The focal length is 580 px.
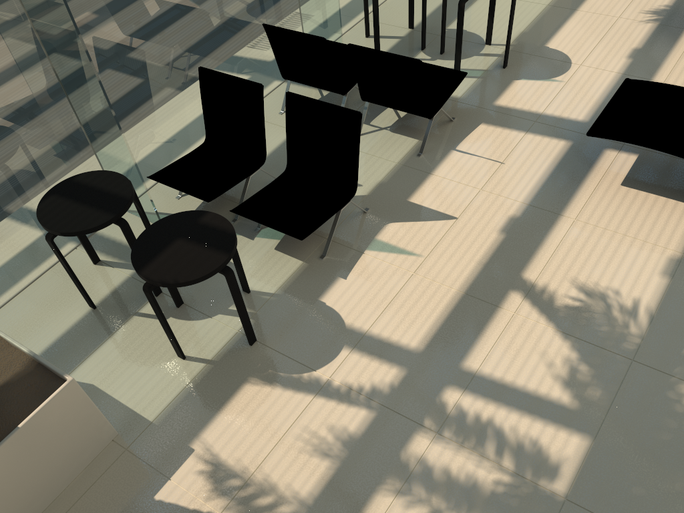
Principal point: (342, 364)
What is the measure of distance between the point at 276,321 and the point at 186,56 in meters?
2.69

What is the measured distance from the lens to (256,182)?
5.31m

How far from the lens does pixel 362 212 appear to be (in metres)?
4.93

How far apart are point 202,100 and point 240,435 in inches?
122

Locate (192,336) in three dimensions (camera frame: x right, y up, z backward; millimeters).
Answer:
(-1102, 205, -4278)

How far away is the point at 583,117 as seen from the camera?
544 cm

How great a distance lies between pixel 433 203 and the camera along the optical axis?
4.91 m

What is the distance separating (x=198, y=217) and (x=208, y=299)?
0.78 metres

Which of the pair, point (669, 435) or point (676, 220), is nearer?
point (669, 435)

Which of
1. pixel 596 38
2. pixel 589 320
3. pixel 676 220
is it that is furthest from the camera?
pixel 596 38

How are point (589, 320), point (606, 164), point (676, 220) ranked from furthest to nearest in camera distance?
point (606, 164) → point (676, 220) → point (589, 320)

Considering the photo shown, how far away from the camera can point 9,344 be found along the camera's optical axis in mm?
3572

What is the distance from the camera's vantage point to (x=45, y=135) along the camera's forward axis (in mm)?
4371

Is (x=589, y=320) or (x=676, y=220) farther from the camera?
(x=676, y=220)

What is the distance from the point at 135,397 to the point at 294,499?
139 centimetres

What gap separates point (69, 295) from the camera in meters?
4.66

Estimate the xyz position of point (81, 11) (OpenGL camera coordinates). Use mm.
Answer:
(-1884, 2562, -4216)

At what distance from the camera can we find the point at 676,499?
3.24m

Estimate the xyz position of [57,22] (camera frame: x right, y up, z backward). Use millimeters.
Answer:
(-1855, 2230, -3791)

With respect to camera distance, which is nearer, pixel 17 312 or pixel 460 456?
pixel 460 456

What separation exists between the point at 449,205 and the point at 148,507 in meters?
3.31

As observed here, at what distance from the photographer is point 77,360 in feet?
13.9

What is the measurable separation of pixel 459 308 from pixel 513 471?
4.26ft
